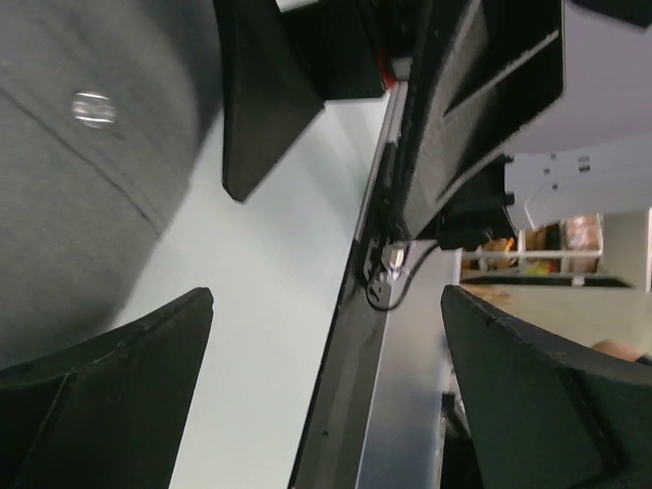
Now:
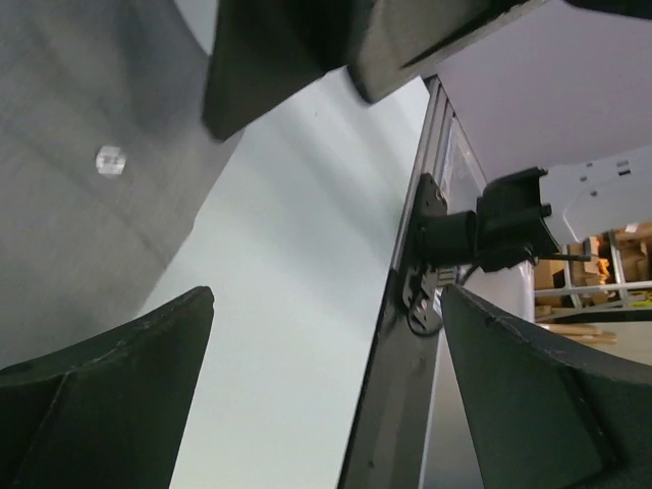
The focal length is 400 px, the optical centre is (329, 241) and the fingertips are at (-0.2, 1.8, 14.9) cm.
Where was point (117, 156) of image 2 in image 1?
[104, 104]
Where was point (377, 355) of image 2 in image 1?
[337, 327]
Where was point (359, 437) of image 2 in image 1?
[316, 410]
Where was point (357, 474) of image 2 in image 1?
[313, 444]
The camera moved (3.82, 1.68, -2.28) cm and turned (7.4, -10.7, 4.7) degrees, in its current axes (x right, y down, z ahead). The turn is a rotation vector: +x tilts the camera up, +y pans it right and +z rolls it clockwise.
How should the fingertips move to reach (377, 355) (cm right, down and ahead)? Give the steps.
Same point in image 1: (337, 327)
Lens distortion: small
Without the rotation = (337, 327) rotated by (-7.4, 10.7, -4.7) degrees = (424, 382)
Shift in x = 424 - 377 = 47 px
Pixels from centre = 424 - 329 = 95 px
Depth = (focal length × move right - pixels from centre × move ahead) / shift = (400 × 3.82 - 95 × (-2.28)) / 47 = (1528 - (-216.6)) / 47 = 1744.6 / 47 = 37.1 cm
Right of the camera = (x - centre x) × depth / focal length = (377 - 329) × 37.1 / 400 = 4.5 cm
Down from the camera = (y - centre y) × depth / focal length = (355 - 241) × 37.1 / 400 = 10.6 cm
Offset = (right, down, depth) - fingertips = (4.5, 10.6, 37.1) - (-0.2, 1.8, 14.9) = (4.7, 8.8, 22.2) cm
If I closed now, would that point be between the fingertips? no
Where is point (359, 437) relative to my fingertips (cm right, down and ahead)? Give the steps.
Same point in image 1: (316, 410)
Lens distortion: small
Without the rotation = (316, 410) rotated by (-7.4, 10.7, -4.7) degrees = (410, 475)
Shift in x = 410 - 359 = 51 px
Pixels from centre = 410 - 329 = 81 px
Depth = (focal length × move right - pixels from centre × move ahead) / shift = (400 × 3.82 - 81 × (-2.28)) / 51 = (1528 - (-184.68)) / 51 = 1712.68 / 51 = 33.6 cm
Right of the camera ≈ 2.5 cm
Down from the camera ≈ 16.8 cm
Offset = (right, down, depth) - fingertips = (2.5, 16.8, 33.6) - (-0.2, 1.8, 14.9) = (2.7, 15.0, 18.7) cm
If I closed now, would that point be between the fingertips? no
